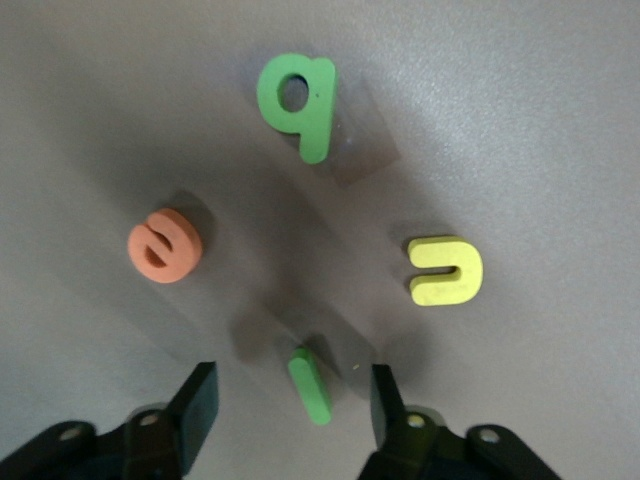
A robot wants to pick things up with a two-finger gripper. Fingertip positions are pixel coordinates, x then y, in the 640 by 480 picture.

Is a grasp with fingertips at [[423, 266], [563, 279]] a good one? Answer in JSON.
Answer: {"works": false, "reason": "finger_hits_object"}

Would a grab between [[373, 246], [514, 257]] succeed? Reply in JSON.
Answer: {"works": true}

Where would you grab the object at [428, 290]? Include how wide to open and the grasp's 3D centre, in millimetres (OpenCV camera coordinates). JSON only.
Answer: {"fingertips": [[375, 269], [510, 264]], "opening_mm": 48, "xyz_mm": [43, 9, 140]}

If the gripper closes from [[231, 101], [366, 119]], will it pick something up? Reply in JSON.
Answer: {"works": true}

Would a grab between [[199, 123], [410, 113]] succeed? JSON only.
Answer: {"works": true}

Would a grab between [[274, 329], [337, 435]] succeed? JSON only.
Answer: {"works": true}

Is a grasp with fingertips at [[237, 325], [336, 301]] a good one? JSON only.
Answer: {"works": false, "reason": "misses"}

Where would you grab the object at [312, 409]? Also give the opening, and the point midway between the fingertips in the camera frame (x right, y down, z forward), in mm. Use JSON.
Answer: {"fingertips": [[276, 391], [348, 373]], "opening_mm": 32, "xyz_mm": [-4, 58, 159]}

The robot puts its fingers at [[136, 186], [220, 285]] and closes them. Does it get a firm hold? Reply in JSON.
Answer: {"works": true}

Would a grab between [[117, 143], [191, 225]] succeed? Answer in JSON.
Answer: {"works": false, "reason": "finger_hits_object"}

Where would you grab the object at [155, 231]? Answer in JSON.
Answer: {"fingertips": [[132, 191], [204, 295]]}

